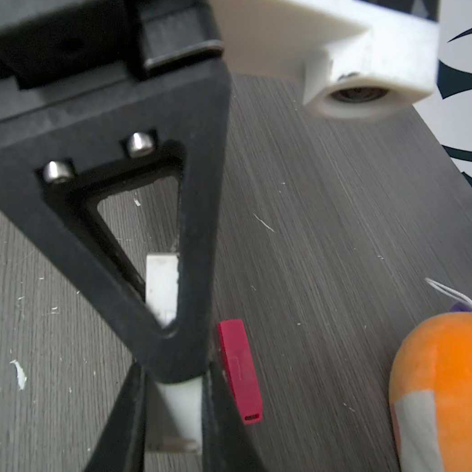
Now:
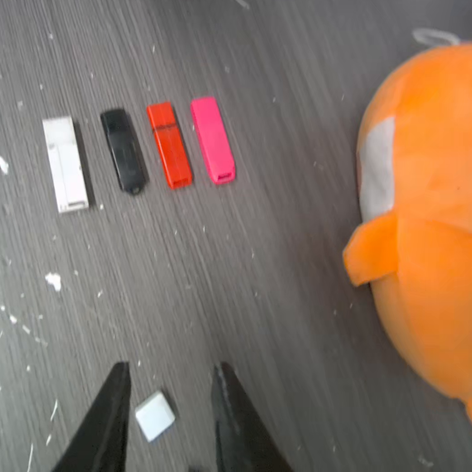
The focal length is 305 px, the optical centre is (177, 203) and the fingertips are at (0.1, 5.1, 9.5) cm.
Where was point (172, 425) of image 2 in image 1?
out of view
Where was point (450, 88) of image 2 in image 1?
out of view
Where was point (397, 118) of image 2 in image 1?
[436, 394]
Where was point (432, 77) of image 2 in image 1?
[466, 356]
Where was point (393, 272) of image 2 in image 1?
out of view
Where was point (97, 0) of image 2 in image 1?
[141, 213]
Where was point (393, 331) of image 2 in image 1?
out of view
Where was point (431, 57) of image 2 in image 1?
[459, 329]
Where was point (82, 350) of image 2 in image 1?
out of view
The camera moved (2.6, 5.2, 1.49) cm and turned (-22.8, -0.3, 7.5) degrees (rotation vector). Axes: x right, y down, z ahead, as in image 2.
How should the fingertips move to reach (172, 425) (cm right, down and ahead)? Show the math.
Same point in image 1: out of view, so can't triangulate
Estimated depth: about 17.8 cm
Right of the camera: about -0.2 cm
Down from the camera: about 12.1 cm
Offset = (right, down, depth) - fingertips = (-0.2, 12.1, 17.8) - (0.1, 5.1, 9.5) = (-0.3, 7.0, 8.3) cm
Is that point where the fingertips would close? no
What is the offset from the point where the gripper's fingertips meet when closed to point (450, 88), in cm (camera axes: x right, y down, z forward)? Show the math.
Same point in image 1: out of view, so can't triangulate
Estimated depth: about 16.2 cm
Right of the camera: about 14.6 cm
Down from the camera: about -5.7 cm
Offset = (right, down, depth) - fingertips = (14.6, -5.7, 16.2) - (0.1, 5.1, 9.5) = (14.5, -10.8, 6.7) cm
Is that point where the fingertips would close? no
